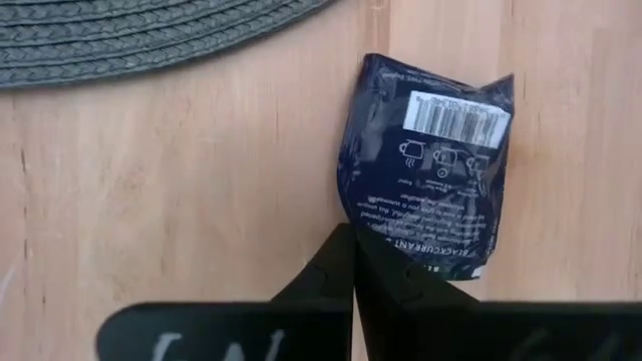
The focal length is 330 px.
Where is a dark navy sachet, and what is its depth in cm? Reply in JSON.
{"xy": [426, 164], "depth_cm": 10.0}
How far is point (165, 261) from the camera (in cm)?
9.7
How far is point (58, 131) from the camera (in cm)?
8.9
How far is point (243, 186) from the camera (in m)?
0.102
